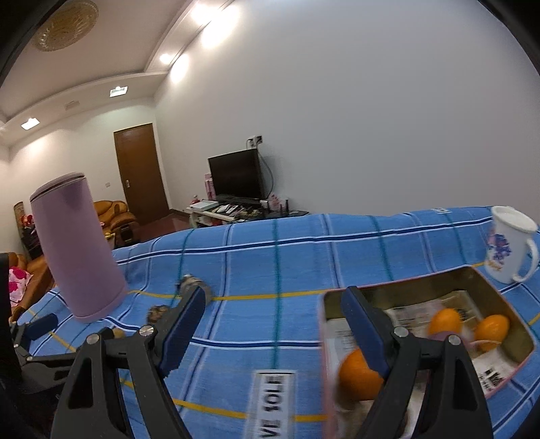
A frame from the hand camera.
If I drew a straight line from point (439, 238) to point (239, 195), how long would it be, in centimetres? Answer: 183.1 centimetres
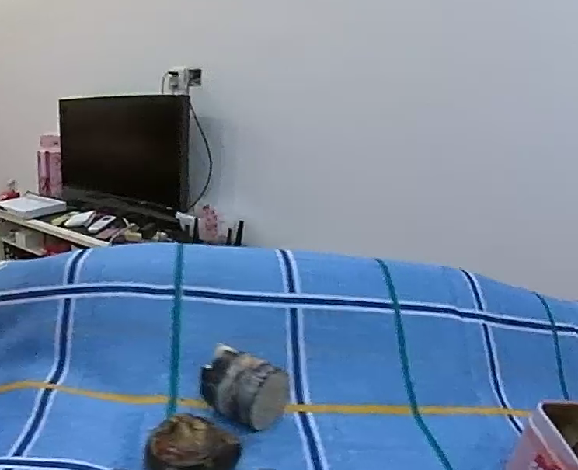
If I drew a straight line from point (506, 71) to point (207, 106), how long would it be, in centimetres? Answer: 107.2 centimetres
